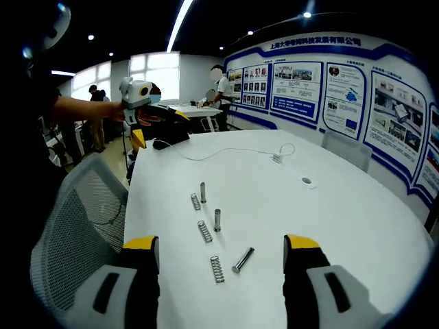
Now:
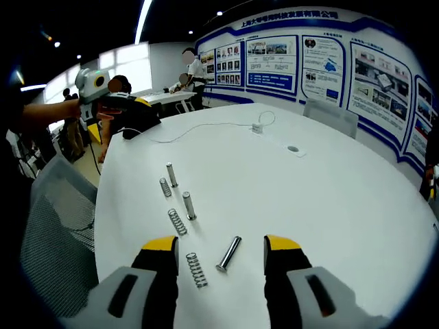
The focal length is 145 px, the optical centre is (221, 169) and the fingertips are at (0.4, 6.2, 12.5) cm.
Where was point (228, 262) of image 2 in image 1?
[242, 265]
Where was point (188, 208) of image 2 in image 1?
[217, 221]
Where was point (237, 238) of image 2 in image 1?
[251, 248]
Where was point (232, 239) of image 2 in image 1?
[246, 249]
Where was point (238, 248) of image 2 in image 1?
[250, 256]
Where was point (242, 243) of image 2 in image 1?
[254, 253]
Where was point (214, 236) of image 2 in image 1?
[233, 245]
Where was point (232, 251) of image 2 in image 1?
[246, 258]
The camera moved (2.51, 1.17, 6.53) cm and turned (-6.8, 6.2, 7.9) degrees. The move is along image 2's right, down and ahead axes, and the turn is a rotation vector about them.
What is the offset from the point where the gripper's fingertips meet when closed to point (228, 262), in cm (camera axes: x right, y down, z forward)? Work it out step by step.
Match in image 1: (242, 265)
Lens distortion: too large to triangulate
Depth ≈ 16.9 cm
Right of the camera ≈ 0.8 cm
Down from the camera ≈ 12.7 cm
From the fingertips = (right, down, depth) - fingertips = (0.8, 12.7, 16.9) - (0.4, 6.2, 12.5) = (0.4, 6.5, 4.4) cm
Would the fingertips close on that exact spot? no
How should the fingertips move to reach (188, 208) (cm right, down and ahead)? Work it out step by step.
Match in image 1: (217, 221)
Lens distortion: too large to triangulate
Depth ≈ 21.9 cm
Right of the camera ≈ -5.2 cm
Down from the camera ≈ 6.1 cm
From the fingertips = (right, down, depth) - fingertips = (-5.2, 6.1, 21.9) - (0.4, 6.2, 12.5) = (-5.6, -0.1, 9.4) cm
Would the fingertips close on that exact spot? no
